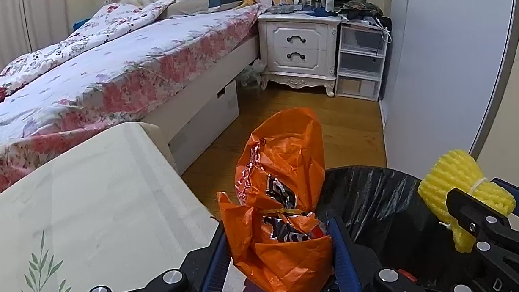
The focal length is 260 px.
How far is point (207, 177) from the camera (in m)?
1.169
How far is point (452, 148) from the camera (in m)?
0.482
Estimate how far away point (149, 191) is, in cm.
22.5
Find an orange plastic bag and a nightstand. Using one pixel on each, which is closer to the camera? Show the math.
Orange plastic bag: pixel (279, 243), depth ≈ 9.8 cm
Nightstand: pixel (298, 43), depth ≈ 158.3 cm
Comparison: 9.8 < 158.3
Closer: orange plastic bag
